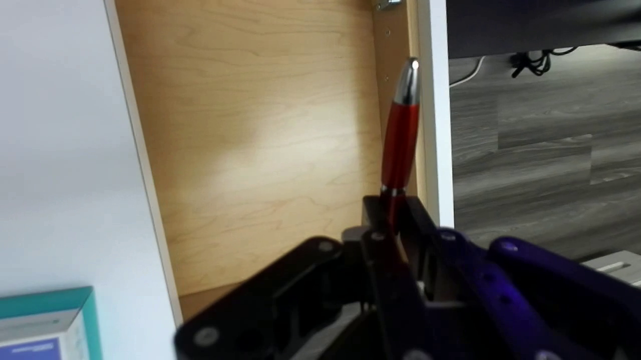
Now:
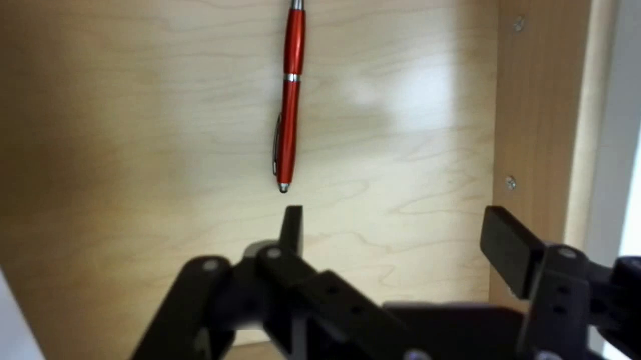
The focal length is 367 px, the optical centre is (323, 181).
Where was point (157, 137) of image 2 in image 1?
[189, 137]
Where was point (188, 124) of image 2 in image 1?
[209, 130]
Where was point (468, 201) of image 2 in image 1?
[370, 175]
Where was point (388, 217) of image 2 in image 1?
[327, 186]
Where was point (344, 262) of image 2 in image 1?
[302, 217]
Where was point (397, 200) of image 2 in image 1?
[331, 175]
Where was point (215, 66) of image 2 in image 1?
[227, 96]
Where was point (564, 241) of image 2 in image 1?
[415, 178]
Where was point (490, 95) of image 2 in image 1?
[376, 114]
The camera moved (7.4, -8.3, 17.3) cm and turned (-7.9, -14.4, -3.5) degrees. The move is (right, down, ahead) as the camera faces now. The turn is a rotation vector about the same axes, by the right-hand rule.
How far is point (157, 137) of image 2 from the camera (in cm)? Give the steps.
Same point in image 1: (189, 137)
Lens distortion: small
With the camera's turn undone = (189, 137) rotated by (7.9, 14.4, 3.5) degrees = (289, 83)
Parallax in x = 289 − 157 = 132 px
Pixels from centre = 289 − 323 = -34 px
Depth = (focal length × move right − pixels from centre × move ahead) ÷ parallax = (367 × 7.4 − (-34) × 17.3) ÷ 132 = (2715.8 − (-588.2)) ÷ 132 = 3304 ÷ 132 = 25.0 cm
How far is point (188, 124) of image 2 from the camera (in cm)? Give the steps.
Same point in image 1: (209, 130)
Lens distortion: small
With the camera's turn undone = (209, 130) rotated by (7.9, 14.4, 3.5) degrees = (308, 76)
Parallax in x = 308 − 188 = 120 px
Pixels from centre = 308 − 323 = -15 px
Depth = (focal length × move right − pixels from centre × move ahead) ÷ parallax = (367 × 7.4 − (-15) × 17.3) ÷ 120 = (2715.8 − (-259.5)) ÷ 120 = 2975.3 ÷ 120 = 24.8 cm
